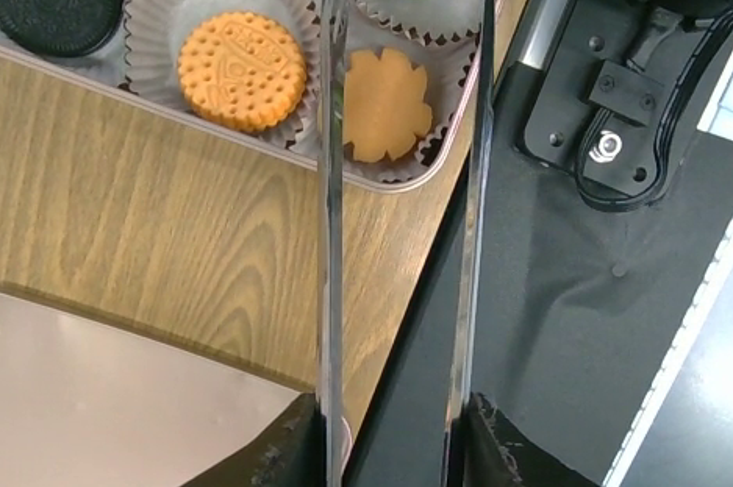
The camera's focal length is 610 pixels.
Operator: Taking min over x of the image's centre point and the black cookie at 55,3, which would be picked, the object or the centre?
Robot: the object
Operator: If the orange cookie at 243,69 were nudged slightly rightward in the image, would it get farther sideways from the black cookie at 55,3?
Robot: yes
